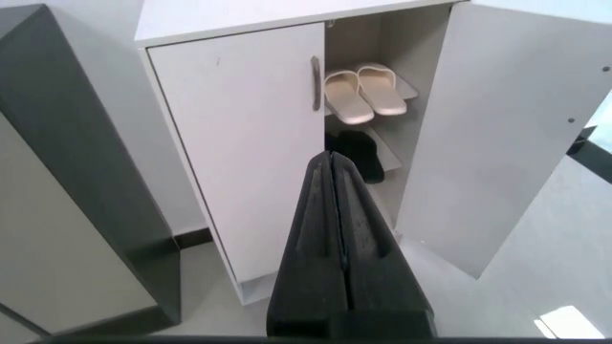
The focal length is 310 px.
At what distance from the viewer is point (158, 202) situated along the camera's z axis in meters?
0.91

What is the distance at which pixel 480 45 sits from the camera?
0.50 meters

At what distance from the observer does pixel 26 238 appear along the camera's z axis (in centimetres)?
53.2

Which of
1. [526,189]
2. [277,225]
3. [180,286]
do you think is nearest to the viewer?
[526,189]

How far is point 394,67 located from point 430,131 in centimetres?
18.8

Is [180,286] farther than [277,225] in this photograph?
Yes

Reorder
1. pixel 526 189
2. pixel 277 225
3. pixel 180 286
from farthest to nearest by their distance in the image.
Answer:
1. pixel 180 286
2. pixel 277 225
3. pixel 526 189

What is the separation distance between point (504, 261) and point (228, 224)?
2.805ft

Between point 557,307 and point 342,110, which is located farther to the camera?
point 557,307

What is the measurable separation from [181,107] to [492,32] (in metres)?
0.48

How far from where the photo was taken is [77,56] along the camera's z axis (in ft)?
2.02

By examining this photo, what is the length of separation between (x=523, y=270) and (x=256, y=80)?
981mm

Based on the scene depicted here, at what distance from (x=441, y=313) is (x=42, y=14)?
109.5cm

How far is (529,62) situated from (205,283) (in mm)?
951

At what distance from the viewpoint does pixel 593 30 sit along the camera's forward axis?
0.40m

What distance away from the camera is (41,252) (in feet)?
1.84

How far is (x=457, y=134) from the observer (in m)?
0.60

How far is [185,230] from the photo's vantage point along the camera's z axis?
1.02 m

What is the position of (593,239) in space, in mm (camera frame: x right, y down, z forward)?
(943, 199, 1015)

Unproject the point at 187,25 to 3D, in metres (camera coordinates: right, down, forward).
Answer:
(-0.149, -0.198, 0.409)

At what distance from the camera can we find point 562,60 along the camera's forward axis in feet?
1.42

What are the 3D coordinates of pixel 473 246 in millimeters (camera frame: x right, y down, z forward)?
(388, 155, 714)
